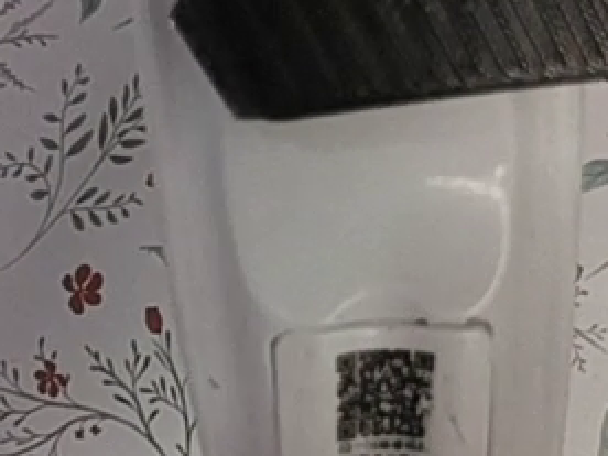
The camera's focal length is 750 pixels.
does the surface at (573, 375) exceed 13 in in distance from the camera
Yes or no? No
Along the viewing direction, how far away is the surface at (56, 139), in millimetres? About 272 mm
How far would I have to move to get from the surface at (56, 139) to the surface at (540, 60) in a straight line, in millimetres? About 240 mm
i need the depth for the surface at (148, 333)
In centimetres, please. About 26.2 cm
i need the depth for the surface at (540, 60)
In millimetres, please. About 61 mm
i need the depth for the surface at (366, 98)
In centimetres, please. About 6.4 cm
